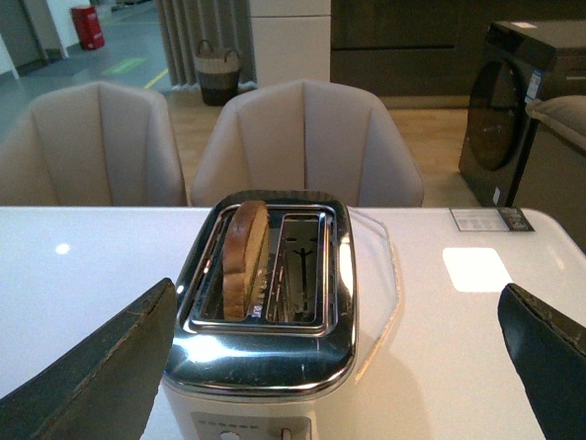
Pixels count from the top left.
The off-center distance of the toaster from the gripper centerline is 3.2 cm left.
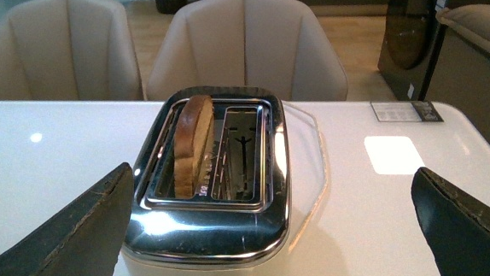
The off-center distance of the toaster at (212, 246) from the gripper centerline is 3.2 cm left.
